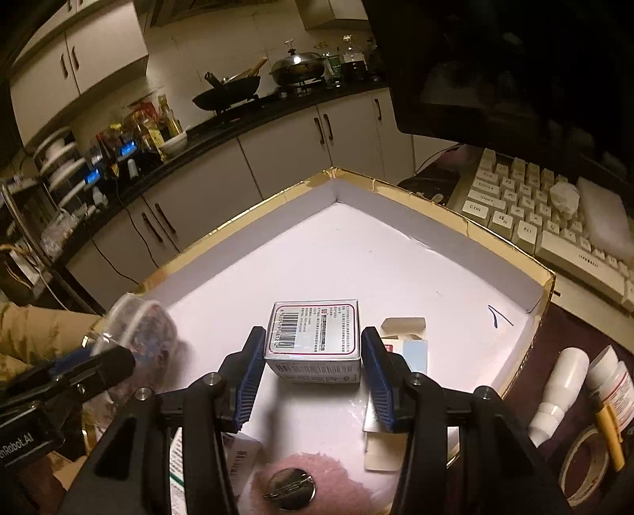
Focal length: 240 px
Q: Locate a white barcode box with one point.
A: (315, 345)
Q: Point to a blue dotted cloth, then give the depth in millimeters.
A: blue dotted cloth not found
